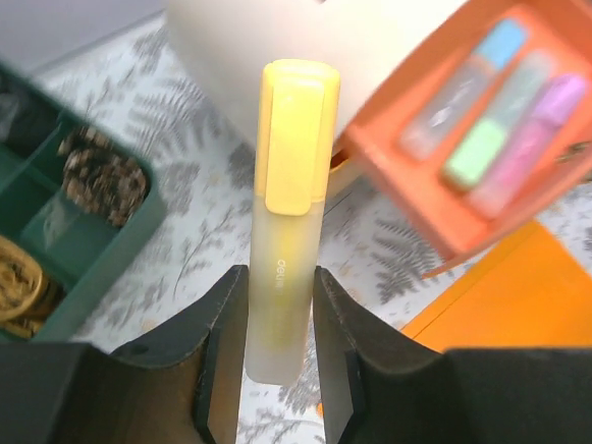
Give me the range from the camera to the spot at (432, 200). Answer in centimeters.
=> about 24.8 centimeters
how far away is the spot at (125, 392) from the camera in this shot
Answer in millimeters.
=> about 41 millimeters
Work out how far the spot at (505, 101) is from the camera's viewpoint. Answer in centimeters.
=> about 25.7 centimeters
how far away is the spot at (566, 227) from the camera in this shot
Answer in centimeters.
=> about 45.0 centimeters
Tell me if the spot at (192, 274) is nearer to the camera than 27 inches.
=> yes
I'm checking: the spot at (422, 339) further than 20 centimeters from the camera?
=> yes
